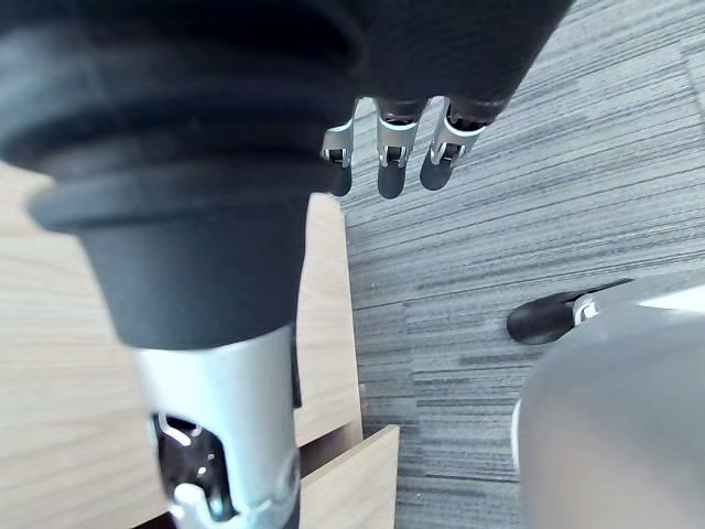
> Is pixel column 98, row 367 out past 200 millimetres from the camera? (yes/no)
Yes.
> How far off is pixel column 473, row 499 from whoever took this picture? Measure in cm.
54.7 centimetres.
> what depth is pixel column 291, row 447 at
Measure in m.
0.063 metres.
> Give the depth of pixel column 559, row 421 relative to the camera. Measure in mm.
160 millimetres.
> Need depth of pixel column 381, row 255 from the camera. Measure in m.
0.690 metres.
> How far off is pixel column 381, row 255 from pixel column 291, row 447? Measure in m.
0.639 metres.
